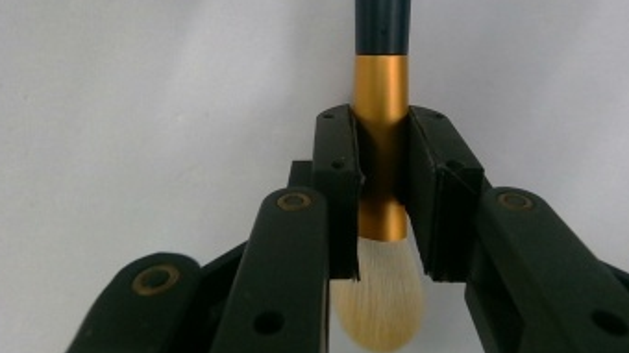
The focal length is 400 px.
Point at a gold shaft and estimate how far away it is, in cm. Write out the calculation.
Location: (380, 102)
Opposite edges: (380, 56), (380, 239)
Apparent size = 239 - 56 = 183 px
True size ~ 4.1 cm
Distance from the camera = focal length * true size / apparent size = 400 * 4.1 / 183 = 9.0 cm
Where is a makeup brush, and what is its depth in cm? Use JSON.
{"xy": [378, 302], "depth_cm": 9.1}
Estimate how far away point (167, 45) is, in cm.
11.3
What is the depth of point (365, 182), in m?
0.090
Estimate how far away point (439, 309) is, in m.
0.139
